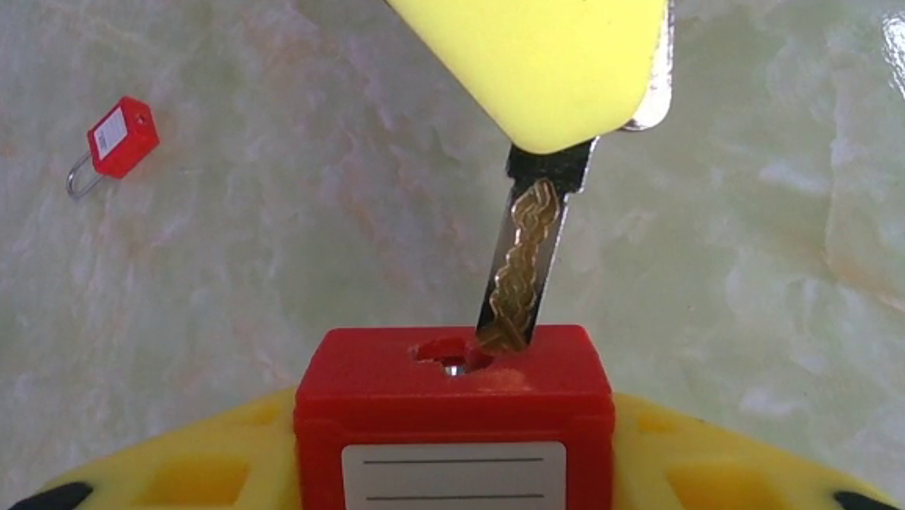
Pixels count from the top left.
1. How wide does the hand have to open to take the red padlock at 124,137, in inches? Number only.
1.6
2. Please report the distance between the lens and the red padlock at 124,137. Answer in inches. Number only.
16.8
